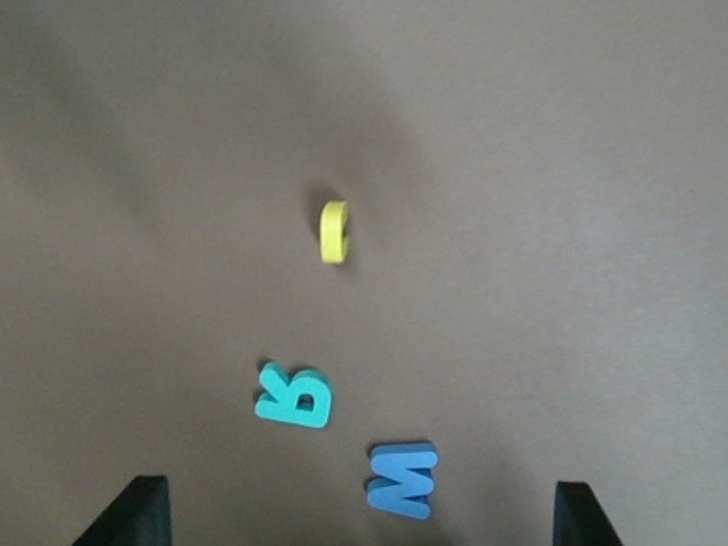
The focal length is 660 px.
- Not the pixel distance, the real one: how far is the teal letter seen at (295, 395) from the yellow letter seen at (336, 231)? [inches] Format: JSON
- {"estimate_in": 3.3}
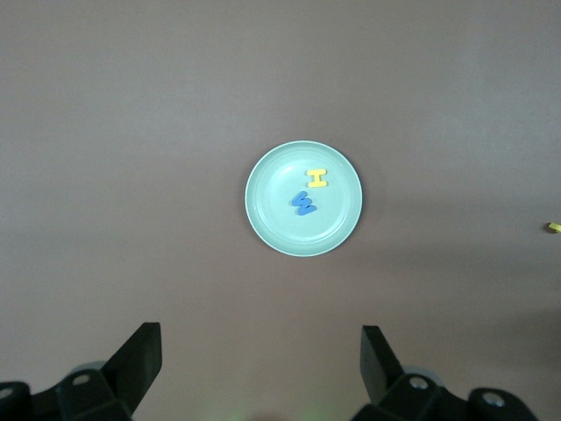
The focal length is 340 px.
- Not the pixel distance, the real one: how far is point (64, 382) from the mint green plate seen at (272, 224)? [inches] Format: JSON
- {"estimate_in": 20.0}
